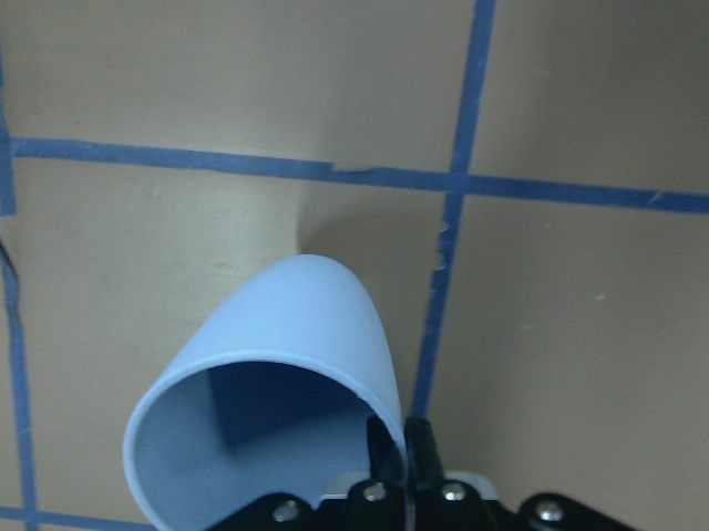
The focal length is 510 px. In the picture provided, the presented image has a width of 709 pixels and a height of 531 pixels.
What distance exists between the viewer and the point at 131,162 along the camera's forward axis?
270 millimetres

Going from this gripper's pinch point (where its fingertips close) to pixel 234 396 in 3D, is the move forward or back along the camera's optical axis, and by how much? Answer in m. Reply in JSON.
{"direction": "forward", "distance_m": 0.041}

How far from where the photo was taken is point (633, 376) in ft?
0.951

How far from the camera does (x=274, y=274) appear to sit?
205 mm

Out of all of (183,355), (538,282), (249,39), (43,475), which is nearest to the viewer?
(183,355)

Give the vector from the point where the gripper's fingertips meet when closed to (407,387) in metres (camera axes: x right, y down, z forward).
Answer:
(0.016, 0.013, 0.139)

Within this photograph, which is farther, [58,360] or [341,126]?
[58,360]

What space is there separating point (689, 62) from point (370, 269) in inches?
7.26

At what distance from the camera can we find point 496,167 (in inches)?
10.31

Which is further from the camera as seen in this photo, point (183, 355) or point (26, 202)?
point (26, 202)

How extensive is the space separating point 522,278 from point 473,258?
1.13 inches

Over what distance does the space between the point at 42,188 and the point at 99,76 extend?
0.225ft

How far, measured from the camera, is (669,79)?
246mm

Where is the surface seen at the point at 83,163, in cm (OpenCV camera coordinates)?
(-14.5, -5.5, 27.1)

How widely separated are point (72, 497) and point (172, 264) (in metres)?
0.177

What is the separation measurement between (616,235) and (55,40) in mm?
302

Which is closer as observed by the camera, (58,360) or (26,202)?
(26,202)

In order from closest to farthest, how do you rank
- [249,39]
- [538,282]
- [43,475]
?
[249,39] → [538,282] → [43,475]

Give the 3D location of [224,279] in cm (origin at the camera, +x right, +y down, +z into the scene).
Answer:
(-7.4, 0.6, 28.6)

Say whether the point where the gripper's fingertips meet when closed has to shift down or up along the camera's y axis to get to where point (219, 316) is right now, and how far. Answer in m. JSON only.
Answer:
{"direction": "up", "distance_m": 0.042}

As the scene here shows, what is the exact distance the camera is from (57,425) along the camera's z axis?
317mm

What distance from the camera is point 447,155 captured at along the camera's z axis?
261 millimetres

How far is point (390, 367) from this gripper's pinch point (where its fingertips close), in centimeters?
2.8

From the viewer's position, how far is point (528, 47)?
24.5cm

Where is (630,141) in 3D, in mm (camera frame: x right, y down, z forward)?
(136, -63, 255)

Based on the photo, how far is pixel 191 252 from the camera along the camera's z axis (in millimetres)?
282
